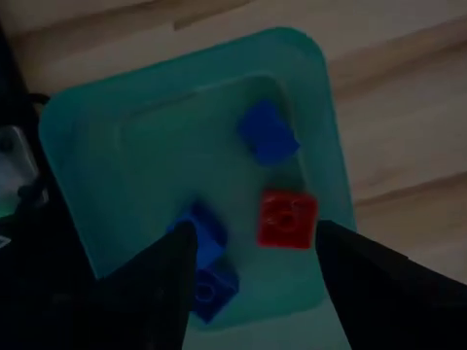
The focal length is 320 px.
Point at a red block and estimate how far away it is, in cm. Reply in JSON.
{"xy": [287, 219], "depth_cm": 19.2}
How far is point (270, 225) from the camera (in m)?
0.192
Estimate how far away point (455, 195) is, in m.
0.210
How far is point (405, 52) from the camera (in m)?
0.190
